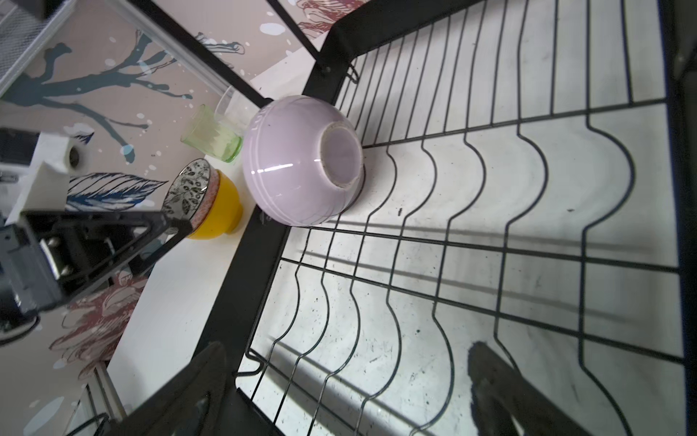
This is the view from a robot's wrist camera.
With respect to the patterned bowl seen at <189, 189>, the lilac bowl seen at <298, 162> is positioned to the right in the frame.
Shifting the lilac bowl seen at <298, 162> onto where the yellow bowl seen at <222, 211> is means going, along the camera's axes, 152 millimetres left, 32 millimetres down and 186 millimetres forward.
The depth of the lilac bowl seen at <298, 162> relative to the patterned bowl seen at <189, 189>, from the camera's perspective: closer.
